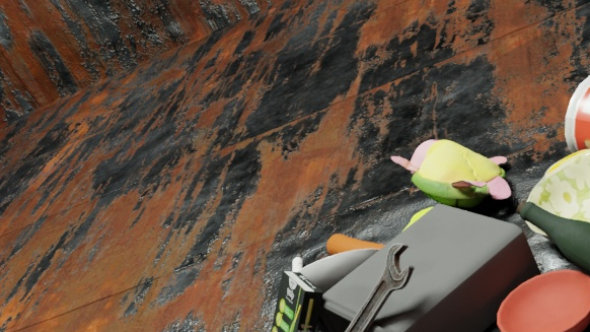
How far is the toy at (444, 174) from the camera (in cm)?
139.2
